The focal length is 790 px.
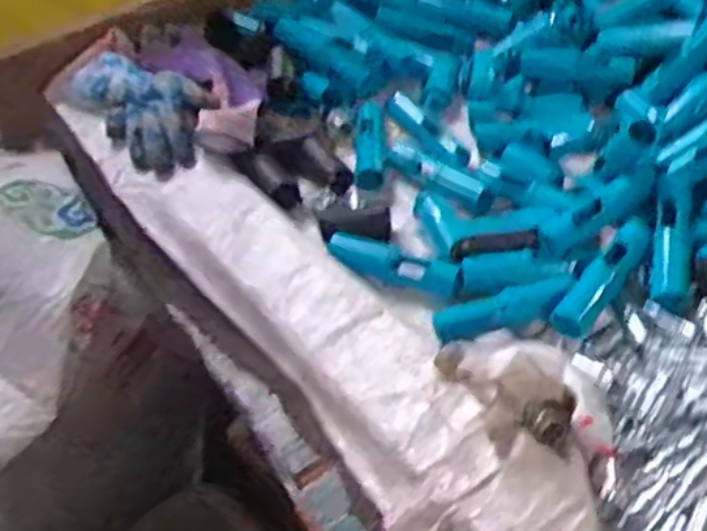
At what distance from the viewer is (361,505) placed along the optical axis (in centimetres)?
54.9

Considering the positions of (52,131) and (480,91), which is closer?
(480,91)

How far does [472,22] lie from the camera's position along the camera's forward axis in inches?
36.74

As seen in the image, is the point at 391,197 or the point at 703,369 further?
the point at 391,197

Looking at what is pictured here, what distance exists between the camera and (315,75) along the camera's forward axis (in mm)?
885

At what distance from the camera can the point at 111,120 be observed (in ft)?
2.777

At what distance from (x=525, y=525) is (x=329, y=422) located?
6.76 inches

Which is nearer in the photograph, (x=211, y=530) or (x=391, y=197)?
(x=391, y=197)

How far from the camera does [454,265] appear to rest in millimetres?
665

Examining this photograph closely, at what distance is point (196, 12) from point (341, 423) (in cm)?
58.8

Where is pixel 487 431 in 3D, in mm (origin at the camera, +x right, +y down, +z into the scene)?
(91, 111, 527)

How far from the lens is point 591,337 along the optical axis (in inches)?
23.47

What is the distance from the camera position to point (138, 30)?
0.938 meters

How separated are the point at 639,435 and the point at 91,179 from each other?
61.7 centimetres

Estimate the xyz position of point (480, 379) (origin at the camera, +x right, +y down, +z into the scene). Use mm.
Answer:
(82, 72, 497)

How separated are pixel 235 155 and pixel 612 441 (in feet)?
1.514

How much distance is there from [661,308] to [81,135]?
620mm

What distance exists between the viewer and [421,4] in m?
0.938

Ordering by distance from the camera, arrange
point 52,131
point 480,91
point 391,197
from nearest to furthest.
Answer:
point 391,197
point 480,91
point 52,131

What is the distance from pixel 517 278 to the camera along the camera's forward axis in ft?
2.142

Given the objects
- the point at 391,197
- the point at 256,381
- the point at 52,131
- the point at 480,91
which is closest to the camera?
the point at 256,381

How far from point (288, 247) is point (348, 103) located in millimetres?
239

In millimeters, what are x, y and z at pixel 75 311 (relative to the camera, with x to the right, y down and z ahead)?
(-210, 35, 687)
